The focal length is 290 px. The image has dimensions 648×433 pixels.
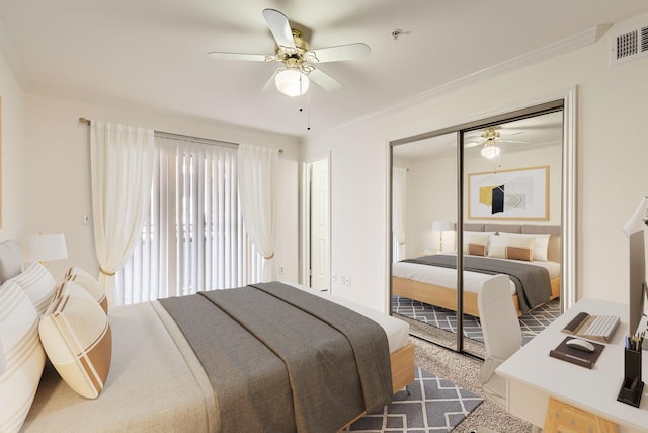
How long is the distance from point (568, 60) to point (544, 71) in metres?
0.15

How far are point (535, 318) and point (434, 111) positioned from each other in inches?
81.3

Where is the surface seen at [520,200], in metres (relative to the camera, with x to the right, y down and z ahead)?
(1.67, -0.14, 2.48)

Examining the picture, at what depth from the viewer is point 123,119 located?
329 cm

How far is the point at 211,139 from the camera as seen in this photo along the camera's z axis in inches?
153

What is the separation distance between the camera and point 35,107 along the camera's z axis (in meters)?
2.85

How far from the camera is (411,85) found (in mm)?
2764

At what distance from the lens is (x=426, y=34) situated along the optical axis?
6.50 ft

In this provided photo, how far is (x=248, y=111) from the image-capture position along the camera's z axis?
3.41m

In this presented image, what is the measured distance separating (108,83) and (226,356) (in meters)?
2.70

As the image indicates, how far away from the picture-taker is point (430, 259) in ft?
10.1

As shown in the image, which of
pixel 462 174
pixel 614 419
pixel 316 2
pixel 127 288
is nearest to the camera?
pixel 614 419

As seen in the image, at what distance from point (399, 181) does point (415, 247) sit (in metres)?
0.78

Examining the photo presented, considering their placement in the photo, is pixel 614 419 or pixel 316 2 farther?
pixel 316 2

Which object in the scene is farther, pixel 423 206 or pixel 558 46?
pixel 423 206

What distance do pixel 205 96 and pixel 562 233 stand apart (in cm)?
339

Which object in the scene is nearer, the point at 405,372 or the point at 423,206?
the point at 405,372

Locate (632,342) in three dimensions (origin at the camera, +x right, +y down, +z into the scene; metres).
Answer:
(1.10, 0.45, 1.04)

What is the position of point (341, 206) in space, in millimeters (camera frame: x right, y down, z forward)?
(244, -140, 4027)

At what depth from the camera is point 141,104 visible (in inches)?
126

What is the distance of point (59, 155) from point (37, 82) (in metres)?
0.68

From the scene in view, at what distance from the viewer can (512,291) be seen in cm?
237

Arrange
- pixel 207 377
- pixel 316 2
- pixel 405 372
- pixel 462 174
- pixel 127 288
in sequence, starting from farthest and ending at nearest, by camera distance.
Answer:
pixel 127 288, pixel 462 174, pixel 405 372, pixel 316 2, pixel 207 377
